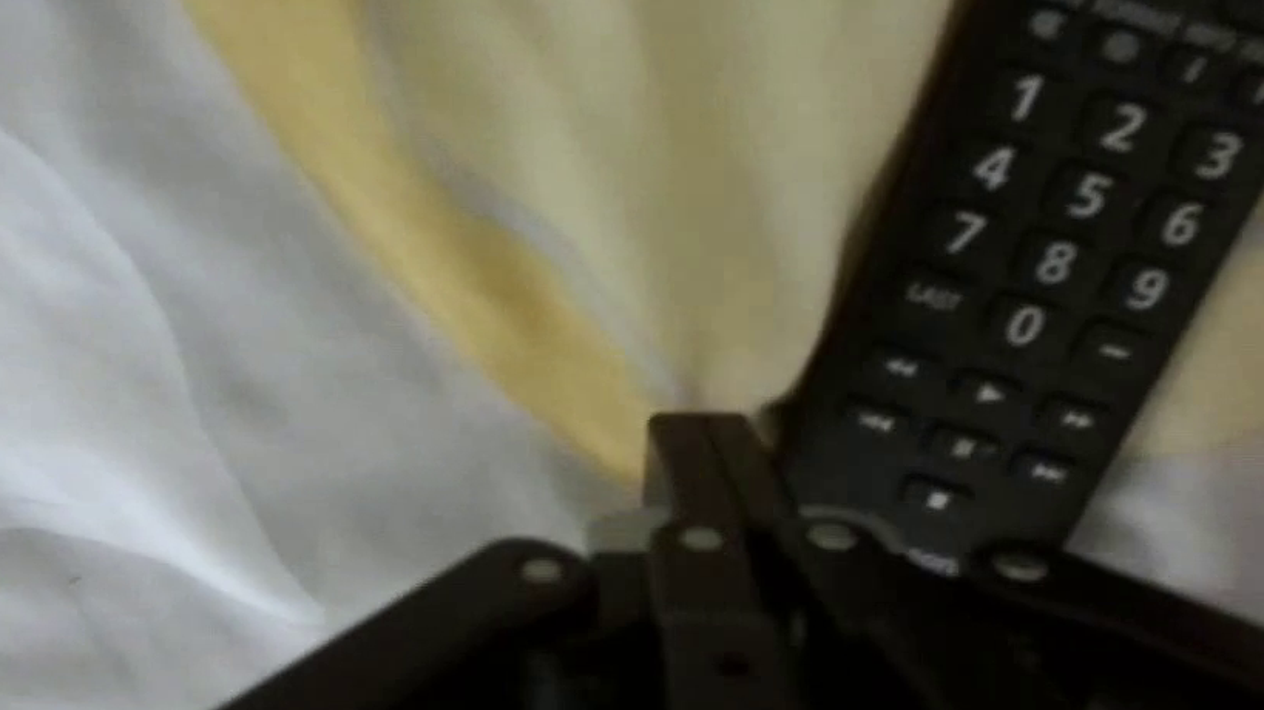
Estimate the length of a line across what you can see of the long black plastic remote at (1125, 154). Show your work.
Real size ≈ 5.1 cm
Opposite edges: (946, 53), (1245, 221)
Apparent size = √((1245 − 946)² + (221 − 53)²) = 343 px
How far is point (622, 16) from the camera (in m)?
0.17
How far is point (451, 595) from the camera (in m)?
0.12
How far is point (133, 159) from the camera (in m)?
0.19
